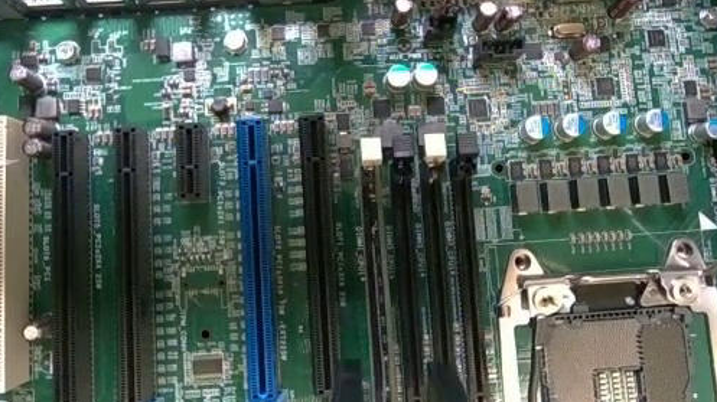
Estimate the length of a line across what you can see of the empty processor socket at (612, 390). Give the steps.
True span ≈ 5.0 cm
Opposite edges: (541, 395), (688, 385)
Span in the image = √((688 - 541)² + (395 - 385)²) = 147 px
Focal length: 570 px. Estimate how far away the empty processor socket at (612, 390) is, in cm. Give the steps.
Depth = focal length · true span / span in the image = 570 · 5.0 / 147 = 19.4 cm
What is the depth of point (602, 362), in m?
0.19
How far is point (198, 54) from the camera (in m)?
0.20
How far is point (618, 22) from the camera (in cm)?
20.3
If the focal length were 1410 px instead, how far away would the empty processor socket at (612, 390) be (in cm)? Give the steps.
Depth = focal length · true span / span in the image = 1410 · 5.0 / 147 = 48.0 cm
